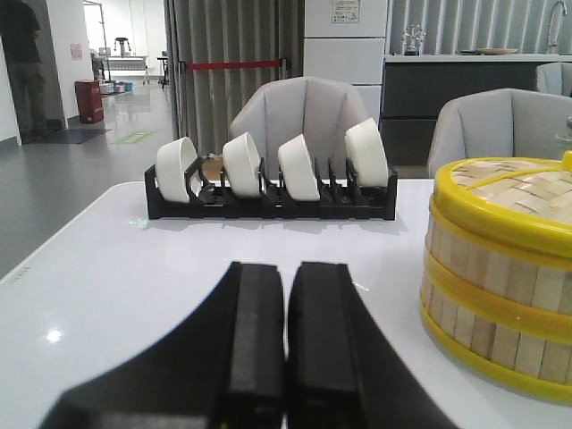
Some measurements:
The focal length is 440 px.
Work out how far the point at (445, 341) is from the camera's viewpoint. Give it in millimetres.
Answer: 405 millimetres
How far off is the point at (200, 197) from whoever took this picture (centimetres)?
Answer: 74.3 centimetres
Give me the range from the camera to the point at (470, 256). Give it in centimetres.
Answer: 36.7 centimetres
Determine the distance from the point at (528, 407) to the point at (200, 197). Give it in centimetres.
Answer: 54.5 centimetres
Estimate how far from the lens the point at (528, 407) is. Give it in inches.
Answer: 13.6 inches
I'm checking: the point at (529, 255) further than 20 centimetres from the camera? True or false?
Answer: True
